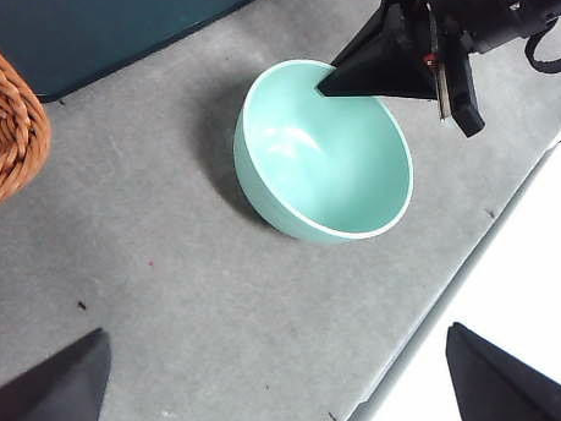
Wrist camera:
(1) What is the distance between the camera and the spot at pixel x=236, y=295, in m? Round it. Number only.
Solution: 0.33
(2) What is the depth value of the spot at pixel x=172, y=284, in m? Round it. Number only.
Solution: 0.32
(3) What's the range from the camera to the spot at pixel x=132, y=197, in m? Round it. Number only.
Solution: 0.33
